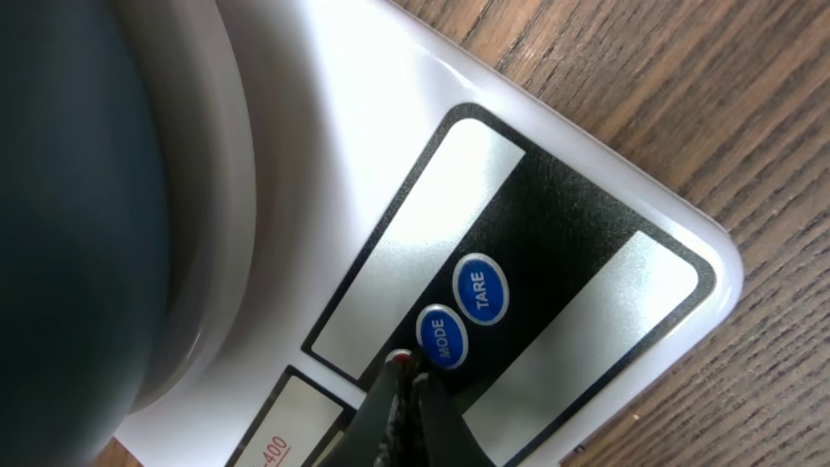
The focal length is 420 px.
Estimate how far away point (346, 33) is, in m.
0.078
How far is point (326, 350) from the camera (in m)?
0.099
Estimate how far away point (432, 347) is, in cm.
9.1
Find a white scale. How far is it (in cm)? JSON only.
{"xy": [381, 164], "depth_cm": 8.3}
